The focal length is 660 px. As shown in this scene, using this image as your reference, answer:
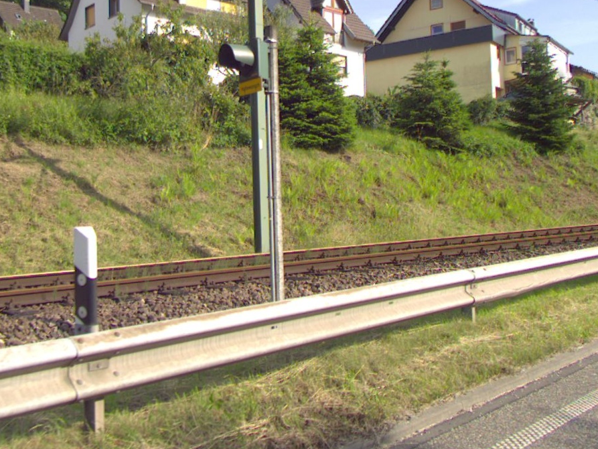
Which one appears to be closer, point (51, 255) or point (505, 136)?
point (51, 255)

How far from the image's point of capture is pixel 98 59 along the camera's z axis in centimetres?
1876

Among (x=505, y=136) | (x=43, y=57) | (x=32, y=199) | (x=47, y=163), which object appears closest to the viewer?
(x=32, y=199)

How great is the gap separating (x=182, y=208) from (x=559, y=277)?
33.8 feet

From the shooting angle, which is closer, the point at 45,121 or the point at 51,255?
the point at 51,255

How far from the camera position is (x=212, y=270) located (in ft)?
27.4

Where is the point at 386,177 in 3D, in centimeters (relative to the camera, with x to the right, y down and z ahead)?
(289, -157, 2378)

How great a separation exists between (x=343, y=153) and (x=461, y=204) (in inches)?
173

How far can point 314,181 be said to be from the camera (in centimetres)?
2026

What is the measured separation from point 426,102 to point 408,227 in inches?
486

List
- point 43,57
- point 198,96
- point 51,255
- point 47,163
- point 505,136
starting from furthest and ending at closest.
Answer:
point 505,136 > point 198,96 > point 43,57 > point 47,163 > point 51,255

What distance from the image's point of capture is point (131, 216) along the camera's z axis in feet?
48.1

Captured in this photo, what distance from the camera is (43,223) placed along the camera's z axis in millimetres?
13057

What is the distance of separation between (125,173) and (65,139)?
1.81m

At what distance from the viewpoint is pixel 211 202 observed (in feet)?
56.2

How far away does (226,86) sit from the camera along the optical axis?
2078cm

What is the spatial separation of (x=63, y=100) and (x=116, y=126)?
64.1 inches

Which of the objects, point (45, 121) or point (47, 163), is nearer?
point (47, 163)

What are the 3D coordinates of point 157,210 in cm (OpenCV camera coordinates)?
(-332, -29, 1533)

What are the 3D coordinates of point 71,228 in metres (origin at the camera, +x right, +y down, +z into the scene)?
(-4.72, 0.10, 13.32)

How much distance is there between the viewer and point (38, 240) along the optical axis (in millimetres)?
12456

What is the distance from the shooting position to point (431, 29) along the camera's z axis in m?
64.0

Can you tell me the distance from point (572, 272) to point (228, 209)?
10.4 metres
